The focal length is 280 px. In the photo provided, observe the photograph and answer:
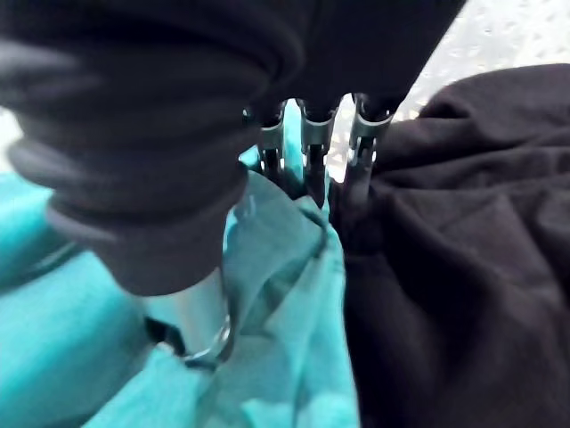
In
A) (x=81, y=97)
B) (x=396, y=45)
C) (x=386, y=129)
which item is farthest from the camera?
(x=386, y=129)

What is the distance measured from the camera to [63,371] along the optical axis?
3.50 inches

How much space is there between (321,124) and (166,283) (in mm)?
84

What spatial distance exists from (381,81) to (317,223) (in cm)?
5.6

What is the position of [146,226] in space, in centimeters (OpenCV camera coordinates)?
(-2.7, 0.0, 6.0)

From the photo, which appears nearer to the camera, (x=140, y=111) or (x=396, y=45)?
(x=140, y=111)

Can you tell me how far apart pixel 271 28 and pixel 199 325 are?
0.072m

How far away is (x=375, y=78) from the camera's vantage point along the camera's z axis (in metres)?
0.079

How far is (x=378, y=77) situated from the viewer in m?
0.078

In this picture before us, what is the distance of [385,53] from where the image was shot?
0.230 feet

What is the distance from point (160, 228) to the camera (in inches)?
2.41

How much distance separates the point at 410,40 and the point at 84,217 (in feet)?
0.276

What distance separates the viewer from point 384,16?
6.0 cm

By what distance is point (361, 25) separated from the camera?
61mm

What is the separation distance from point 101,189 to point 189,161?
0.017 m

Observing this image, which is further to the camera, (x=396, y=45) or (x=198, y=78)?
(x=396, y=45)

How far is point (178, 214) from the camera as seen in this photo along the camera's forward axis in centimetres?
6.1

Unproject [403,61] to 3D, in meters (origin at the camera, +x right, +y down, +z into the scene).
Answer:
(0.035, -0.044, 0.075)

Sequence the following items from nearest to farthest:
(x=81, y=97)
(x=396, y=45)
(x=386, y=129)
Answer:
(x=81, y=97)
(x=396, y=45)
(x=386, y=129)

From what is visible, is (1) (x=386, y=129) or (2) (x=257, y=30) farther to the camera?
(1) (x=386, y=129)

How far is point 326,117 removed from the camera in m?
0.111

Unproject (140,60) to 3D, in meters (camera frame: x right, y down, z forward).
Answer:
(-0.019, -0.025, 0.042)
